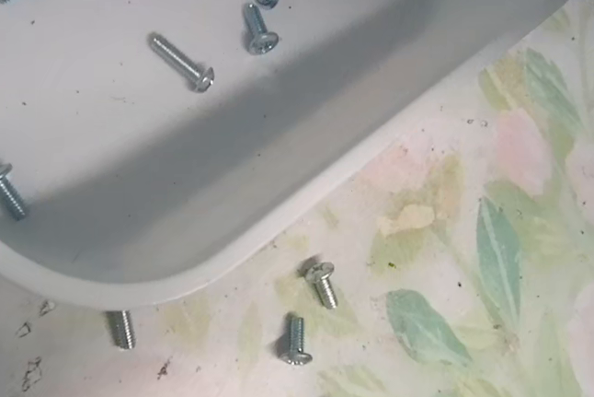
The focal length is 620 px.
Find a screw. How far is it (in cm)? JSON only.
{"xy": [163, 47], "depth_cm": 21.4}
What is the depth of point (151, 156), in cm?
21.2
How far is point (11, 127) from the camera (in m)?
0.195
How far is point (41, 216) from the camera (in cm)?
19.5
